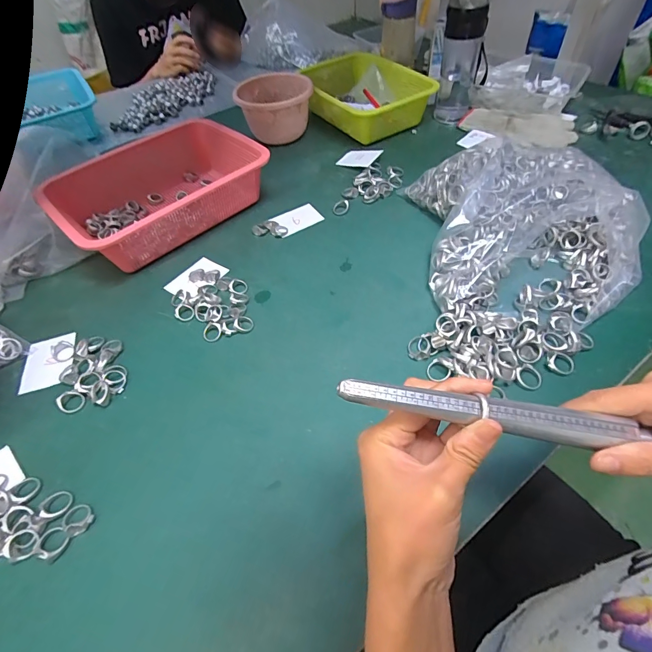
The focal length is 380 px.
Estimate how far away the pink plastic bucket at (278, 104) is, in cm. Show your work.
Opposite edges: (233, 93), (312, 93)
True size: about 15.8 cm
Apparent size = 312 - 233 = 79 px
Distance from the camera = focal length * true size / apparent size = 380 * 15.8 / 79 = 76.0 cm
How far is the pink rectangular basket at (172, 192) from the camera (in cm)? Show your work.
Opposite edges: (67, 237), (258, 142)
True size: about 34.0 cm
Apparent size = sqrt((258 - 67)^2 + (237 - 142)^2) = 213 px
Distance from the camera = focal length * true size / apparent size = 380 * 34.0 / 213 = 60.7 cm
